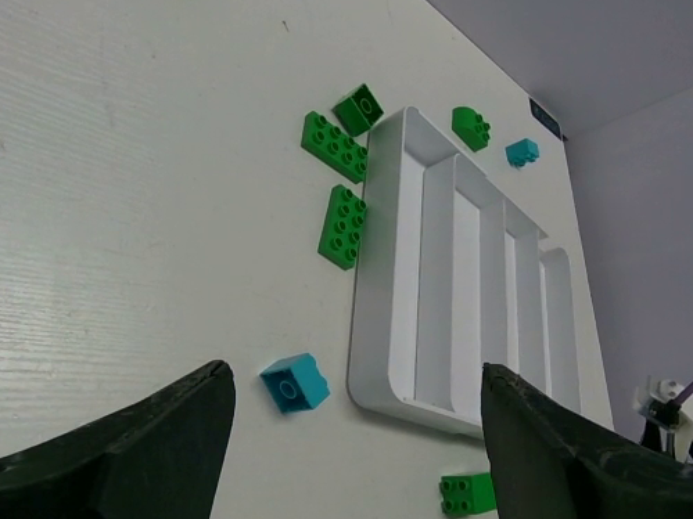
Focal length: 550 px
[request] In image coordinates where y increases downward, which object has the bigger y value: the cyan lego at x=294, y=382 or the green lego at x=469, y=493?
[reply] the green lego
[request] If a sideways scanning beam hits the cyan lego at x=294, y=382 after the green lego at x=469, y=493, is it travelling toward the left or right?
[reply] left
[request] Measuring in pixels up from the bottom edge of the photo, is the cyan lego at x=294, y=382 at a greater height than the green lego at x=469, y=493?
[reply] yes
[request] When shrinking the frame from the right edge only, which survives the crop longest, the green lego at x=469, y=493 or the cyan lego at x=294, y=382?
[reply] the cyan lego
